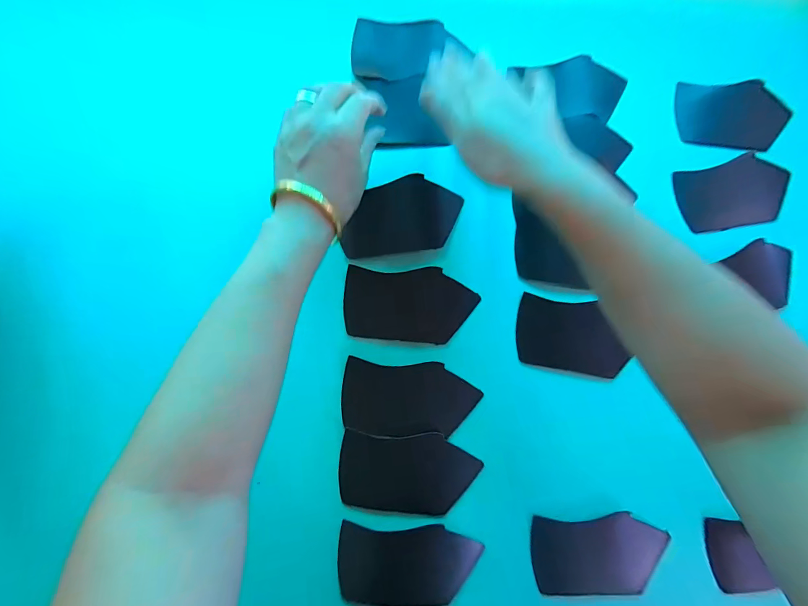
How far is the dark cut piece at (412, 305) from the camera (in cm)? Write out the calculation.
Opposite edges: (343, 298), (480, 300)
Real size ≈ 13.6 cm
Size in the image = √((480 - 343)² + (300 - 298)²) = 137 px
Focal length ≈ 390 px
Depth = focal length · real size / size in the image = 390 · 13.6 / 137 = 38.7 cm
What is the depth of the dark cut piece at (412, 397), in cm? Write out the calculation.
Opposite edges: (341, 391), (480, 401)
Real size ≈ 13.4 cm
Size in the image = √((480 - 341)² + (401 - 391)²) = 139 px
Depth = focal length · real size / size in the image = 390 · 13.4 / 139 = 37.6 cm
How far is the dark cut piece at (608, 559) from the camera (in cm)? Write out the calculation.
Opposite edges: (530, 546), (668, 546)
Real size ≈ 13.0 cm
Size in the image = 668 - 530 = 138 px
Depth = focal length · real size / size in the image = 390 · 13.0 / 138 = 36.7 cm
